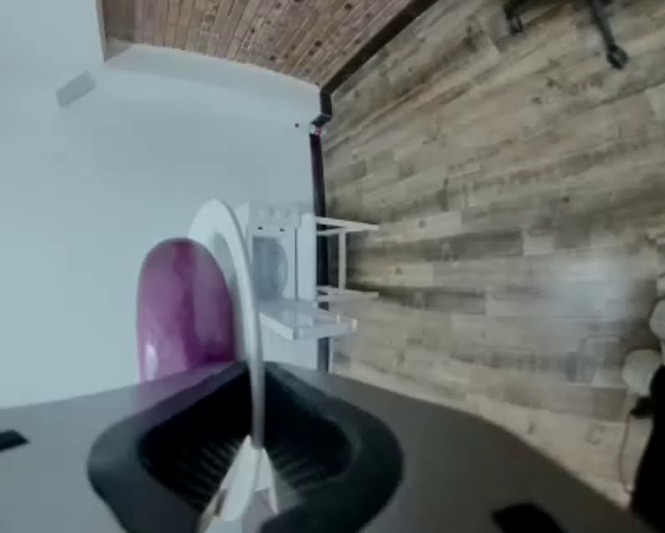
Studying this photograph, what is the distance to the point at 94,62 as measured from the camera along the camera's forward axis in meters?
0.609

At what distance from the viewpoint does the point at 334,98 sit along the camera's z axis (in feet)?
4.863

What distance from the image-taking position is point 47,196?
638 mm

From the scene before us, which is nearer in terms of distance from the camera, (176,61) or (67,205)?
(67,205)

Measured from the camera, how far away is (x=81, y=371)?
0.748 m

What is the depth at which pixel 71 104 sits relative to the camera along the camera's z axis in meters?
0.654

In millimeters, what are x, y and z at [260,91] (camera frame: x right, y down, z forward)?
(-365, -1005, 1199)

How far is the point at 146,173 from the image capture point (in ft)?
3.076

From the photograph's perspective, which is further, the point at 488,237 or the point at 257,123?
the point at 257,123

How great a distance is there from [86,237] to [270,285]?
904mm

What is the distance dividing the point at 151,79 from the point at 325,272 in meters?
1.456

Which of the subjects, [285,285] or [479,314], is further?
[285,285]

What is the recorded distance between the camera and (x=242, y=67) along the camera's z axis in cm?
112.5

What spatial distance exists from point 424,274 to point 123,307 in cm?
133.4

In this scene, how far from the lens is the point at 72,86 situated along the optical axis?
0.592m

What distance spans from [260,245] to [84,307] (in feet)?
2.872

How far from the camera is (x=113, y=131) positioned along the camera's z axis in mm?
815

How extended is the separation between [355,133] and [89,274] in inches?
62.19

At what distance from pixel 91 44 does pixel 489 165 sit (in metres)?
1.755

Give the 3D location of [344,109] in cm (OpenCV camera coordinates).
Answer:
(11.7, -95.8, 142.0)

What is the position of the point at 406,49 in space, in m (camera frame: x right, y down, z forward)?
(0.441, -1.045, 1.027)
